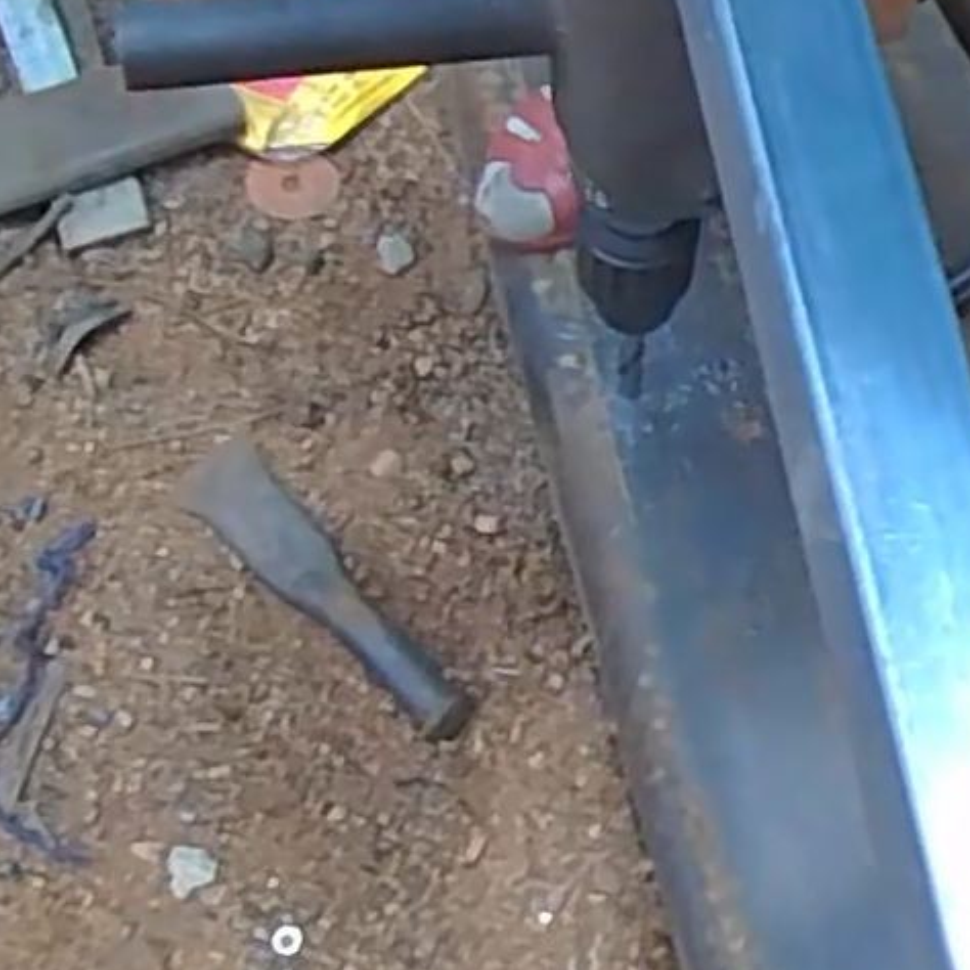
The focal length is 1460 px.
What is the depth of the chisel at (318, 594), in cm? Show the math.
Endpoints: (200, 462), (466, 723)
True size ≈ 21.2 cm
Size in pixels = √((466 − 200)² + (723 − 462)²) = 373 px
Distance from the camera = focal length × true size ÷ size in pixels = 1460 × 21.2 ÷ 373 = 83.0 cm
